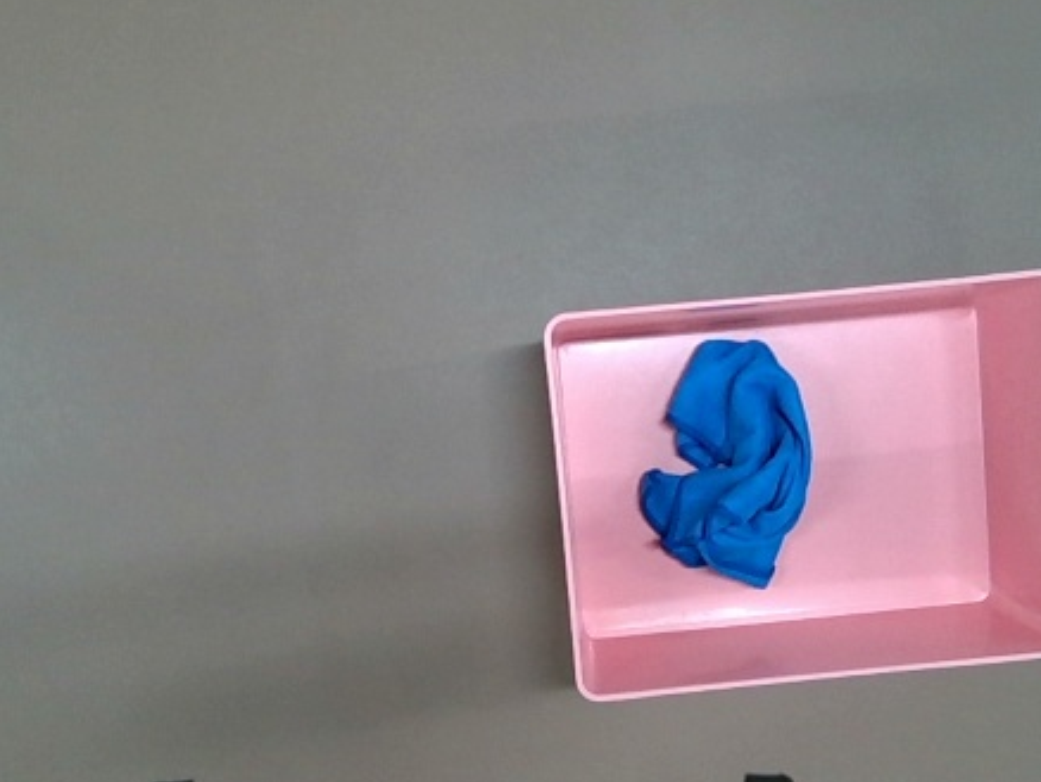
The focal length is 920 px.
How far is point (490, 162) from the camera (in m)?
0.63
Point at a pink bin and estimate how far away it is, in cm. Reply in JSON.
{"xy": [932, 552], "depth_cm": 66.4}
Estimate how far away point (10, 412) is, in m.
0.65
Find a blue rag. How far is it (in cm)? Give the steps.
Location: (726, 516)
Opposite edges: (695, 567), (773, 356)
Span in the image = √((773 - 695)² + (567 - 356)²) = 225 px
True span ≈ 15.7 cm
Distance from the camera = focal length × true span / span in the image = 920 × 15.7 / 225 = 64.2 cm
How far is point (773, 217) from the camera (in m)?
0.64
